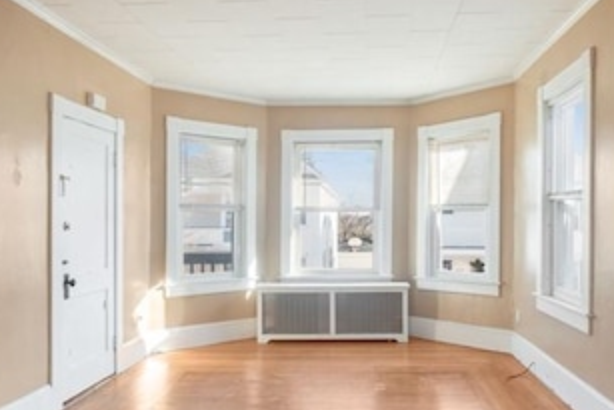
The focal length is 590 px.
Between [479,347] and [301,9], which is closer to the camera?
[301,9]

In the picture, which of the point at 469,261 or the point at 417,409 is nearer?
the point at 417,409

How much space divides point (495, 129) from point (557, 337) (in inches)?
86.6

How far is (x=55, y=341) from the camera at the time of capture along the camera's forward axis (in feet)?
13.1

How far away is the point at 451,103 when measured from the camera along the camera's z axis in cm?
597

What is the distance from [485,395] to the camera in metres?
4.06

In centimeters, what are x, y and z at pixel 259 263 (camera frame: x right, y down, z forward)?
(-50, 64, 639)

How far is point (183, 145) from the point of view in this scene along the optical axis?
5995mm

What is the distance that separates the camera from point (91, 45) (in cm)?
462

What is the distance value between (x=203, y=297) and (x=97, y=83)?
2.33 meters

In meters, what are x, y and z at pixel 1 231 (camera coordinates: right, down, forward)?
(-1.73, 0.16, 3.50)

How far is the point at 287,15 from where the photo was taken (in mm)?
3885

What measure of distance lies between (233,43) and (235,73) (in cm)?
89

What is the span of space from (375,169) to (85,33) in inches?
125

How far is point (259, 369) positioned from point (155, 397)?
3.28 ft

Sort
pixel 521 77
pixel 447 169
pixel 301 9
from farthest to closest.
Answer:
pixel 447 169
pixel 521 77
pixel 301 9

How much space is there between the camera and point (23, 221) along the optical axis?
12.2 ft

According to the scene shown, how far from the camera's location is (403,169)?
6334 mm

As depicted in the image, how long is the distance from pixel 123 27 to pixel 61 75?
533 mm

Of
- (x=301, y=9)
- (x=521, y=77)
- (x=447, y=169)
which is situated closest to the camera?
(x=301, y=9)

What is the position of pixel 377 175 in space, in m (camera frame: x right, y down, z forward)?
(0.78, -0.31, 6.41)

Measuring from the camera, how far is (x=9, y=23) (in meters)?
3.65

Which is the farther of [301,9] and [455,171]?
[455,171]
